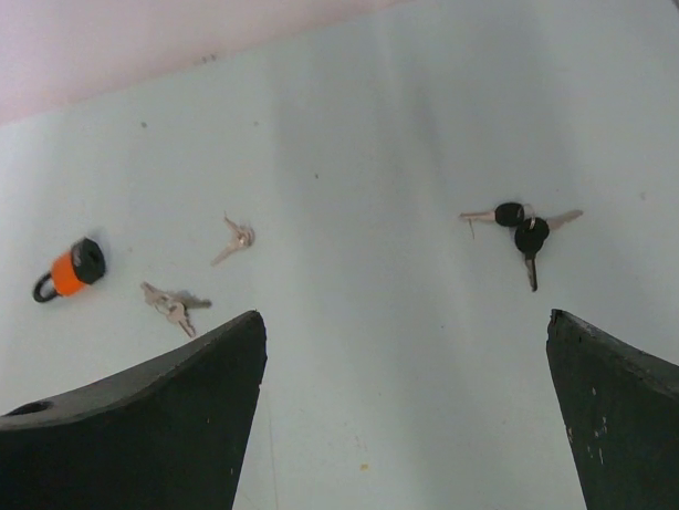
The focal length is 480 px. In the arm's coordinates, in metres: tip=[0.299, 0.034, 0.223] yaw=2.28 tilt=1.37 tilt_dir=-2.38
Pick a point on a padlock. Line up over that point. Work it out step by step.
Padlock: pixel (80, 268)
Going straight down, the gripper lands at: (476, 427)
Error right in the image ≈ -0.359 m
Error up in the image ≈ 0.147 m
Image right, in the arm's axes = (cos(yaw), sin(yaw)) = (cos(2.28), sin(2.28)) = (-0.651, 0.759)
Image up, in the arm's axes = (-sin(yaw), cos(yaw)) = (-0.759, -0.651)
Move = error right × image right + error up × image up = -0.359 × (-0.651, 0.759) + 0.147 × (-0.759, -0.651) = (0.122, -0.368) m
New position = tip + move = (0.299, 0.034) + (0.122, -0.368) = (0.421, -0.334) m
Length of the move = √(0.122² + (-0.368)²) = 0.388 m
Lined up already (within 0.02 m)? 0.388 ≥ 0.02, so no
